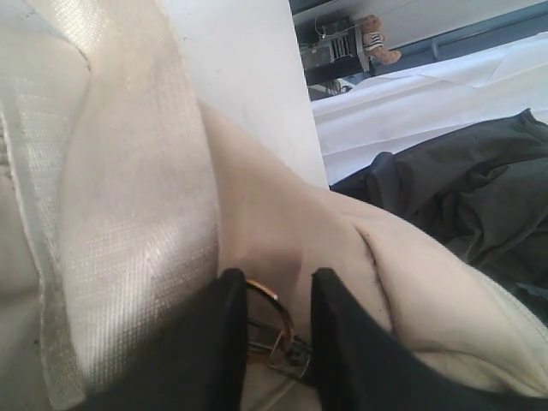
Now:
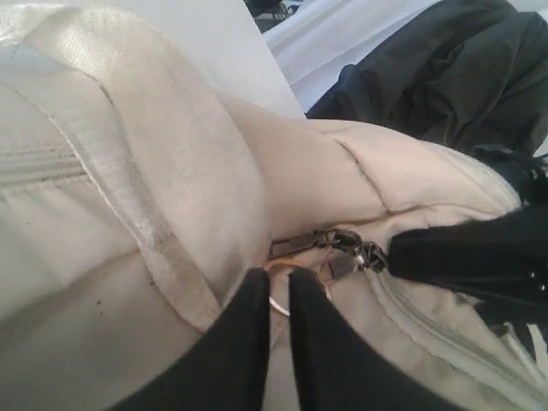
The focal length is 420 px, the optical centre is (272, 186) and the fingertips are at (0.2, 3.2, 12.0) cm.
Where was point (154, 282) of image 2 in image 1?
[38, 340]
